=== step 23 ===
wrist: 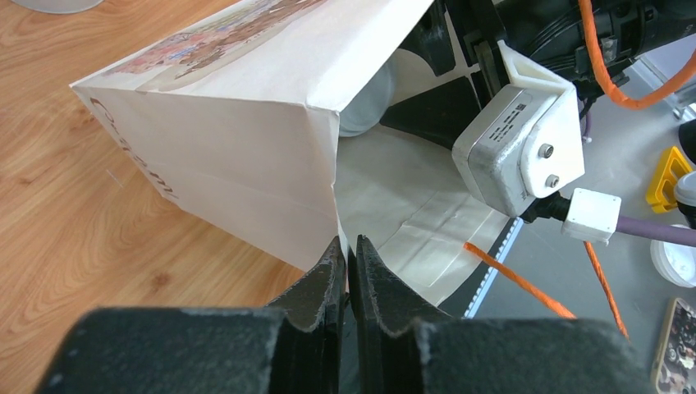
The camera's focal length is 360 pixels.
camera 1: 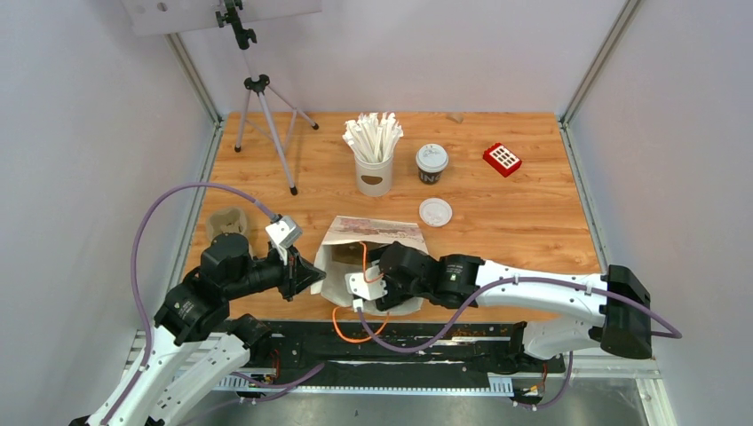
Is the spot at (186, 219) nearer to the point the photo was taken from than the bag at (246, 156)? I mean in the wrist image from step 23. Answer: No.
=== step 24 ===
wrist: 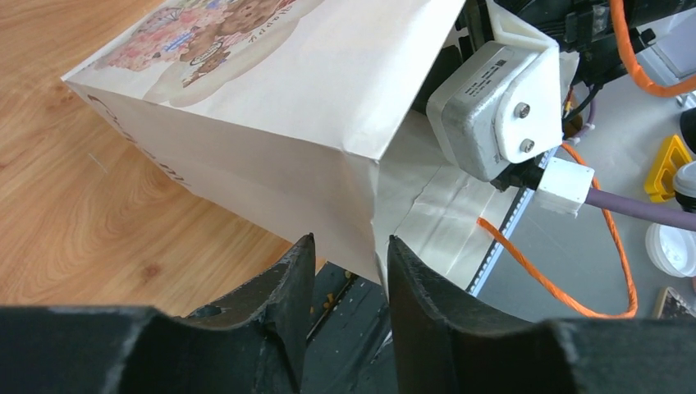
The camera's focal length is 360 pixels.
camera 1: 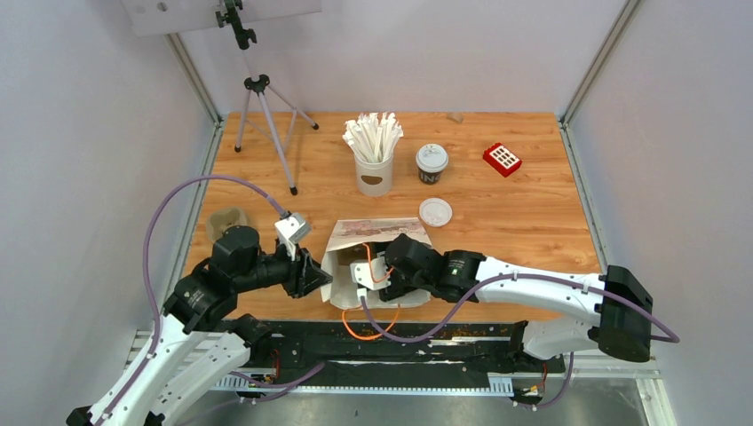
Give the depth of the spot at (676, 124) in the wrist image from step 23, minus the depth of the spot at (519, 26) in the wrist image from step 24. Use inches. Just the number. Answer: 20.2
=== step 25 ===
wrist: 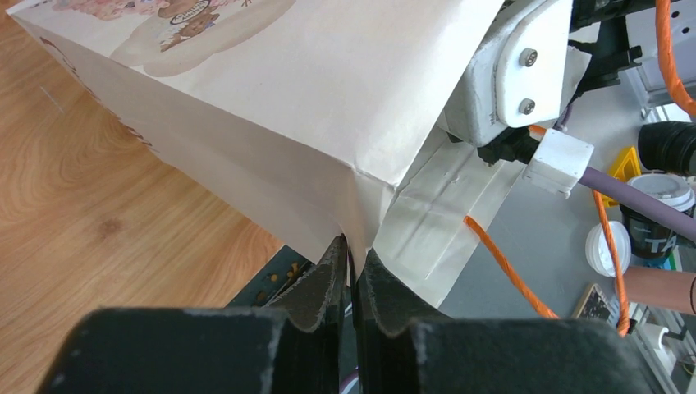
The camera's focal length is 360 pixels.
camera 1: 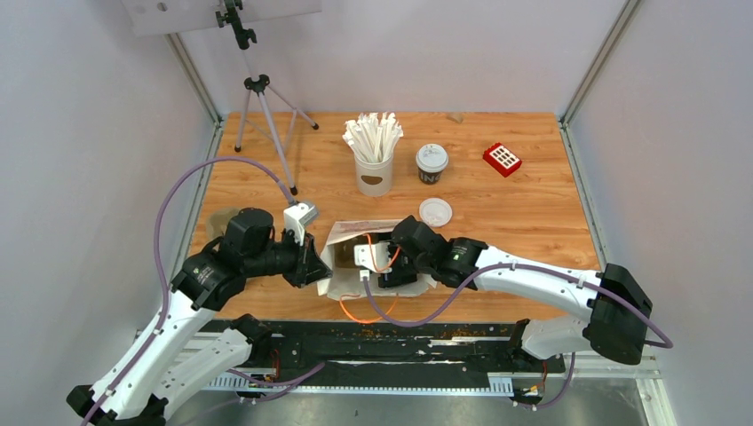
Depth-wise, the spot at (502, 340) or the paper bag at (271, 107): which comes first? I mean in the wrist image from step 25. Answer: spot at (502, 340)
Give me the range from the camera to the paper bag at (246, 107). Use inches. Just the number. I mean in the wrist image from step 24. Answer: 5.1
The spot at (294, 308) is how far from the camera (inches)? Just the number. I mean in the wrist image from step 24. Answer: 3.6
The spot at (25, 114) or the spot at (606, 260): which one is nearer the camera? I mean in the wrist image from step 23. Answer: spot at (25, 114)
